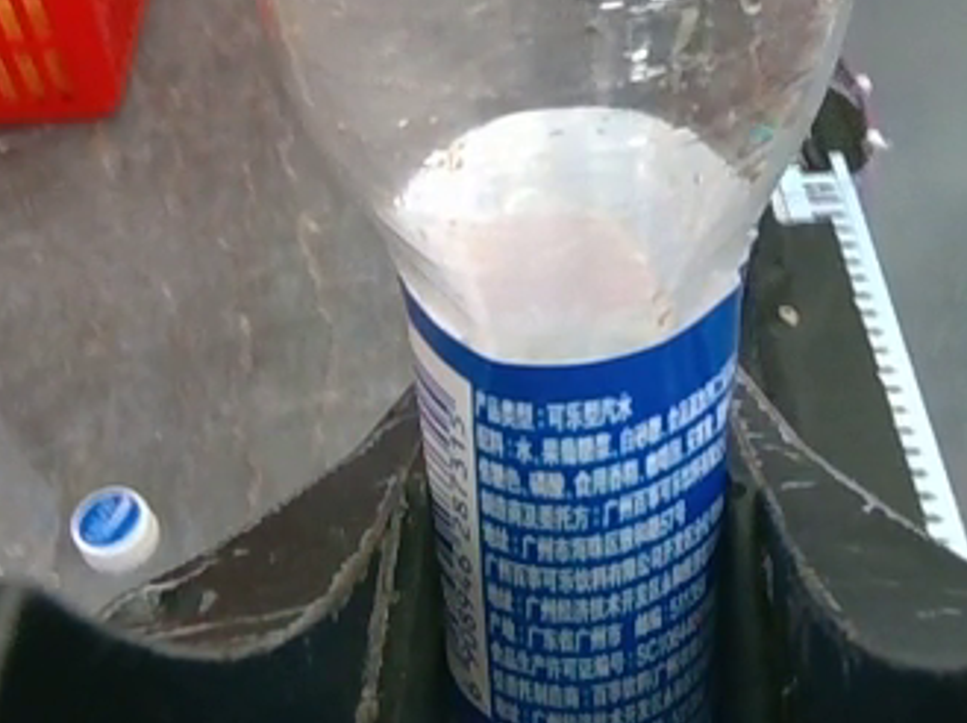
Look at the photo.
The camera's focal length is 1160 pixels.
**In the camera's image, would moving the label at (x=574, y=477) straight to the left head it toward the white cap at (x=110, y=527)?**
yes

**With the camera turned upside down around its lens axis, which side of the white cap at (x=110, y=527) would the label at (x=574, y=477) be on, right or left?**
left

